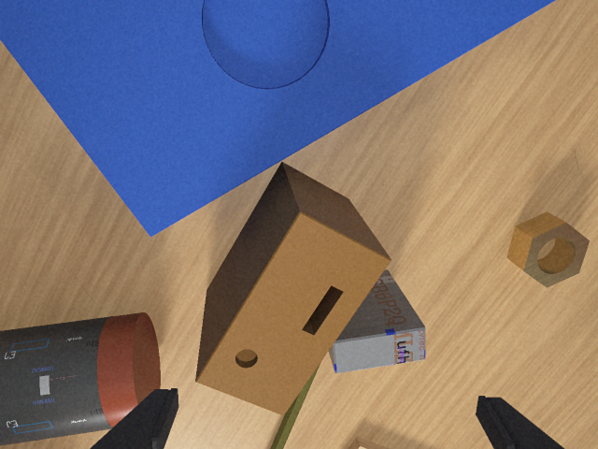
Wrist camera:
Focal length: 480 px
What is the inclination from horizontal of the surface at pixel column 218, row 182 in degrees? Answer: 0
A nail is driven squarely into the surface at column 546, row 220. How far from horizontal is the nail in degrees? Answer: 0
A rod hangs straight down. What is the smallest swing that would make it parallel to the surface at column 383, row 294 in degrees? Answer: 0
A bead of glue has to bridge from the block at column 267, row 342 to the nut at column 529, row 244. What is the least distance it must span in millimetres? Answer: 94
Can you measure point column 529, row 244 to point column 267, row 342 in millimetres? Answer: 149
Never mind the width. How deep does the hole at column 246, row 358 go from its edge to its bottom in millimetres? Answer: 4
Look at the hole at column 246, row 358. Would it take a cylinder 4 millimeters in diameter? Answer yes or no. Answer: Yes.
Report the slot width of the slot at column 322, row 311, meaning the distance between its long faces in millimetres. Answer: 6
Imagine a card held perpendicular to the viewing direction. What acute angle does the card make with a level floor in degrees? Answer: 22
